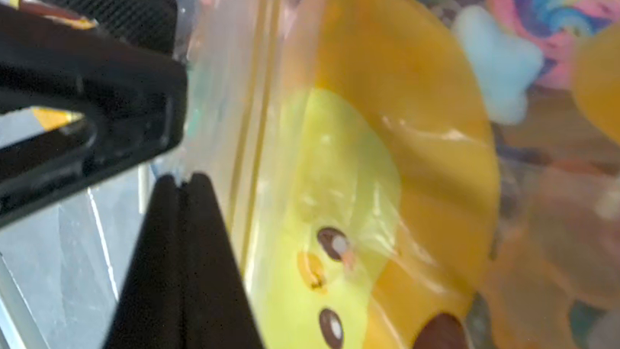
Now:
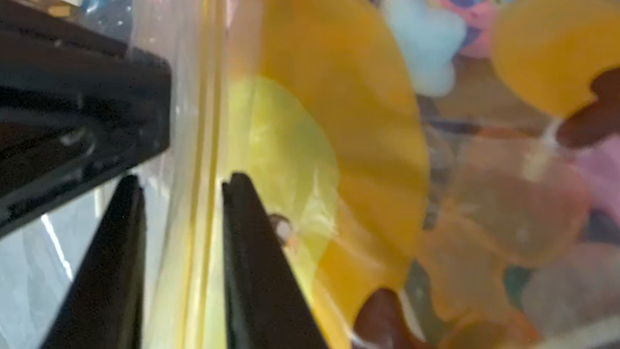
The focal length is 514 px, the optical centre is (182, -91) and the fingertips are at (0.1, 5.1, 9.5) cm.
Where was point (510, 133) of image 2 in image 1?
[584, 168]
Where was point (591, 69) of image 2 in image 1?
out of view
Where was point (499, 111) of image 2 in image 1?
[576, 145]
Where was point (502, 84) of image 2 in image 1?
[584, 118]
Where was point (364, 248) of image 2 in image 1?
[424, 271]
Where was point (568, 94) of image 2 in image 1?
out of view
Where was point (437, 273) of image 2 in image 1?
[499, 304]
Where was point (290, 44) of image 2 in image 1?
[356, 59]
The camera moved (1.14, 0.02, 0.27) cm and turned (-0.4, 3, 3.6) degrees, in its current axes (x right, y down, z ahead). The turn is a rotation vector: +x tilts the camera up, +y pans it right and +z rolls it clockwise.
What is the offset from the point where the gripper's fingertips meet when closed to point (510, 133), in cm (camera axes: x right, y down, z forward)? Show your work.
Same point in image 1: (584, 168)
Lens distortion: small
Without the rotation = (584, 168) rotated by (0.4, -3, -3.6) degrees = (556, 130)
Shift in x = 556 - 510 = 46 px
Pixels from centre = 556 - 182 = 374 px
Depth = (focal length · move right - pixels from centre · move ahead) / shift = (514 · 1.14 - 374 · 0.27) / 46 = (585.96 - 100.98) / 46 = 484.98 / 46 = 10.5 cm
Right of the camera ≈ 6.7 cm
Down from the camera ≈ 4.3 cm
Offset = (right, down, depth) - fingertips = (6.7, 4.3, 10.5) - (0.1, 5.1, 9.5) = (6.6, -0.8, 1.0) cm
If I closed now, would that point be between the fingertips? no
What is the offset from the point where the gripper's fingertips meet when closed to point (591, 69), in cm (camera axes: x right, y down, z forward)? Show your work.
Same point in image 1: out of view, so can't triangulate
Depth ≈ 9.3 cm
Right of the camera ≈ 7.4 cm
Down from the camera ≈ 2.7 cm
Offset = (right, down, depth) - fingertips = (7.4, 2.7, 9.3) - (0.1, 5.1, 9.5) = (7.3, -2.4, -0.2) cm
If I closed now, would that point be between the fingertips? no
